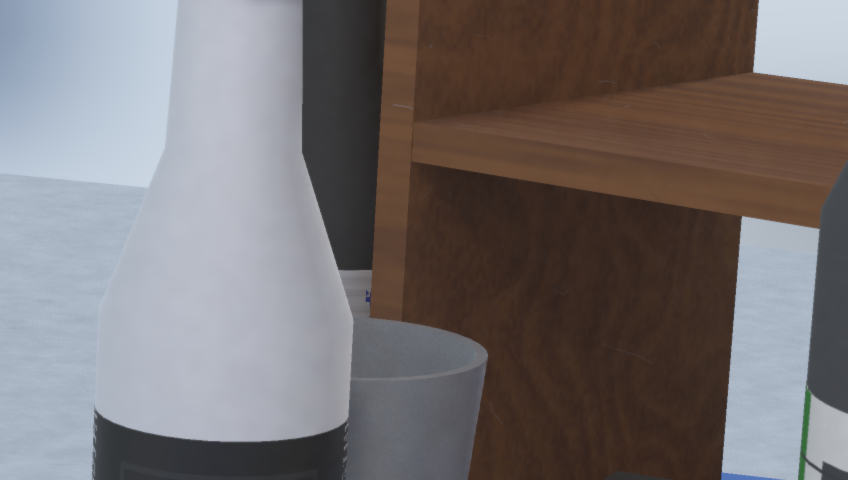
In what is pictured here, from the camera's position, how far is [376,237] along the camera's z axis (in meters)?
0.826

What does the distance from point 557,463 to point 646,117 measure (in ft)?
0.418

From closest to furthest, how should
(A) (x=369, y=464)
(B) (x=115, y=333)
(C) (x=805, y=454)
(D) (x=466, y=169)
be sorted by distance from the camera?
(C) (x=805, y=454)
(B) (x=115, y=333)
(A) (x=369, y=464)
(D) (x=466, y=169)

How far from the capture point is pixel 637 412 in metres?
0.950

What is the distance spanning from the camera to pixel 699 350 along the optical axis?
38.59 inches

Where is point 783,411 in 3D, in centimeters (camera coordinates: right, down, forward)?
(51.7, 24.7, 403.8)

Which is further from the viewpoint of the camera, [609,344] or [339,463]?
[609,344]

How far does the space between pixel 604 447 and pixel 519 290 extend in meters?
0.085

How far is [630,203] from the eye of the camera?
0.925 metres

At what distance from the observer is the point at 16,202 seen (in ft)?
17.519

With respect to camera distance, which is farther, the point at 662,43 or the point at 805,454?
the point at 662,43

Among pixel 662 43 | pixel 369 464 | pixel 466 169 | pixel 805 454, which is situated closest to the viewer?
pixel 805 454

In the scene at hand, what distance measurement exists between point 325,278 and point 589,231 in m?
0.269

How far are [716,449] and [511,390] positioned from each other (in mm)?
146

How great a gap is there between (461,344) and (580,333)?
0.160 meters

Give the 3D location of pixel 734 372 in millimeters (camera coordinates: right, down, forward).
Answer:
(472, 201, 4266)

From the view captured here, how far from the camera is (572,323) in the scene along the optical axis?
2.972ft

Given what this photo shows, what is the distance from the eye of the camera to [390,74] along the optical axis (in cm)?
81.6

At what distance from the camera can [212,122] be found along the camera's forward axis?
0.638 m

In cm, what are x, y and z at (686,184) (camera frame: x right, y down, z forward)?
(7.1, -1.5, 76.4)

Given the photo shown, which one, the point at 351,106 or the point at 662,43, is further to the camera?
the point at 662,43

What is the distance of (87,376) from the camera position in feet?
13.146

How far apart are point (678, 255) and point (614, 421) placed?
0.207ft
